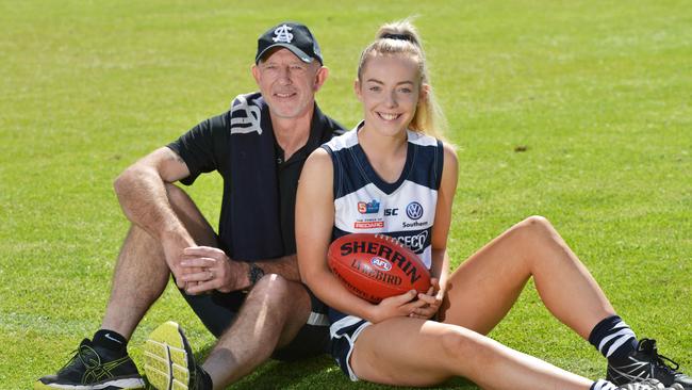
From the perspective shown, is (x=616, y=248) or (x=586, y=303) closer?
(x=586, y=303)

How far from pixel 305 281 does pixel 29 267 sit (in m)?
2.64

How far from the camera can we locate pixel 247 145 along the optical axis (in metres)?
5.30

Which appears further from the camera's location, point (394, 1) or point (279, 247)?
point (394, 1)

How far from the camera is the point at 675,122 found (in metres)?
10.6

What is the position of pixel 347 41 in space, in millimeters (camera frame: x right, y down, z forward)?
(23, -2245, 16516)

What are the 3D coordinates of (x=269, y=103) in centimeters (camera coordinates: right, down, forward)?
(-36, -43, 531)

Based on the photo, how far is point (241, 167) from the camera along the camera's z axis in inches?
208

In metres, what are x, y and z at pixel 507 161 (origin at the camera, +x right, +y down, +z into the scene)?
(1.34, -0.28, 9.38)

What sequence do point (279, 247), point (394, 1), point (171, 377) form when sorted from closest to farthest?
point (171, 377), point (279, 247), point (394, 1)

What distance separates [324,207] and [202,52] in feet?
38.3

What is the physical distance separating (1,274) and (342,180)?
9.37 feet

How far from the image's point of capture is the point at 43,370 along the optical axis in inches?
206

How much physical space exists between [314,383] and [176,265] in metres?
0.80

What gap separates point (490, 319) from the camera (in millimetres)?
4922

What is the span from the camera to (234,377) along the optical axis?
4578mm

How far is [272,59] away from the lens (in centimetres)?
538

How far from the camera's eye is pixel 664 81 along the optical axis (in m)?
12.6

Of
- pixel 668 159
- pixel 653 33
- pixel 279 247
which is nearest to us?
pixel 279 247

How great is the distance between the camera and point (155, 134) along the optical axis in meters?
10.9

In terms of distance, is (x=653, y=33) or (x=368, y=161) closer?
(x=368, y=161)

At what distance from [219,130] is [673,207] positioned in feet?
12.5

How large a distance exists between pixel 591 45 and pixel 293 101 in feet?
35.9
